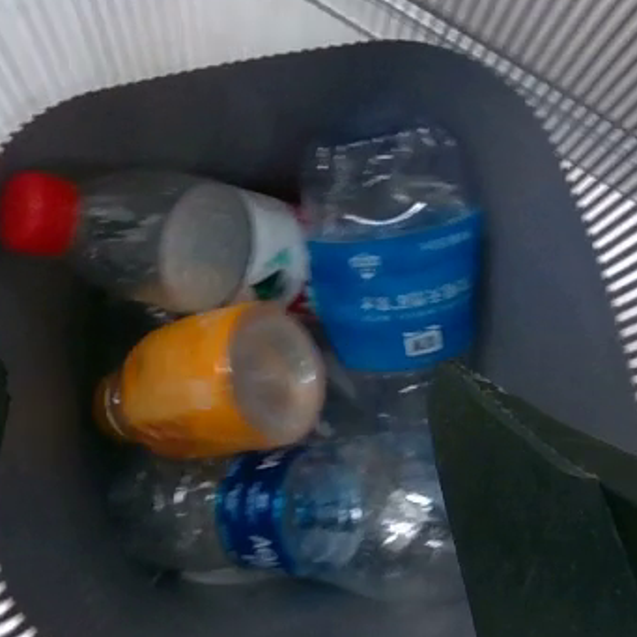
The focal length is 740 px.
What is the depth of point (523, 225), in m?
0.289
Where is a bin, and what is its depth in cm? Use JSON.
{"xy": [596, 6], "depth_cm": 21.4}
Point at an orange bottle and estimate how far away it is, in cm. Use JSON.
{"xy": [228, 380], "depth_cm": 29.7}
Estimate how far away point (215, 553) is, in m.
0.326
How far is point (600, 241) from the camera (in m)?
0.250
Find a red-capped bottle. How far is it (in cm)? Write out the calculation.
Location: (182, 243)
Endpoints: (2, 194), (304, 276)
Span in pixels = √((304 - 2)² + (276 - 194)²) = 313 px
Real span ≈ 13.7 cm
Depth = focal length · real span / span in pixels = 740 · 13.7 / 313 = 32.4 cm
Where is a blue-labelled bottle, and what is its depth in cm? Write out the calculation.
Location: (389, 210)
Endpoints: (382, 131), (414, 417)
Span in pixels = √((414 - 382)² + (417 - 131)²) = 288 px
Real span ≈ 12.6 cm
Depth = focal length · real span / span in pixels = 740 · 12.6 / 288 = 32.4 cm
